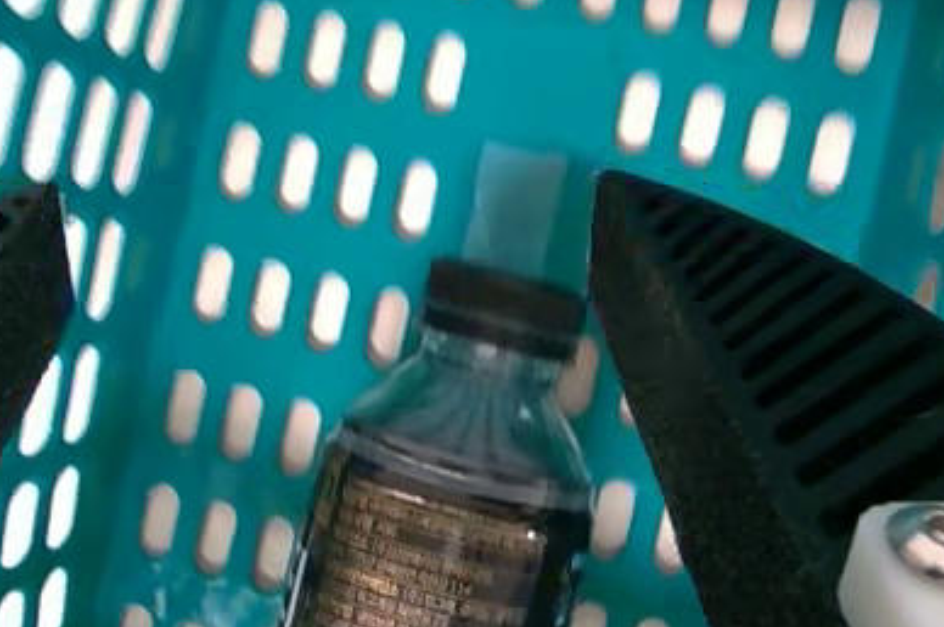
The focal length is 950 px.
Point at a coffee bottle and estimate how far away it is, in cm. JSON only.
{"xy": [429, 601], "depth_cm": 20.9}
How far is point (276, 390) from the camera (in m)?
0.289
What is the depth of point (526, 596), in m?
0.209
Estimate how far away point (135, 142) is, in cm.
26.5
